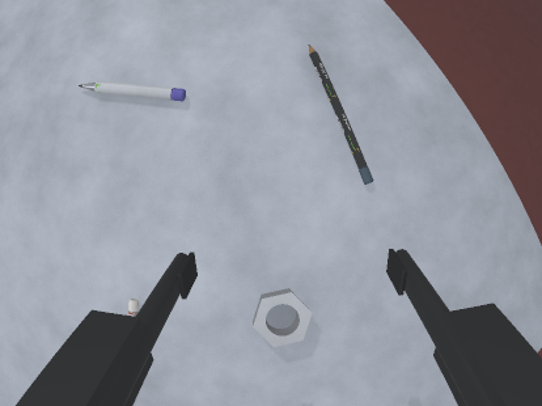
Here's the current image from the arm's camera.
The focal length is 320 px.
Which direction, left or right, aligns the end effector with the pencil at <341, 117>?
Easy: right.

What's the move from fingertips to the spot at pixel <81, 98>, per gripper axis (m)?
0.196 meters left, 0.073 meters up and 0.153 meters forward to reach the spot at pixel <81, 98>.

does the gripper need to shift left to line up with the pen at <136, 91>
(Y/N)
Y

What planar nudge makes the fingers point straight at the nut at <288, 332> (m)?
0.001 meters left and 0.103 meters down, then it's aligned.

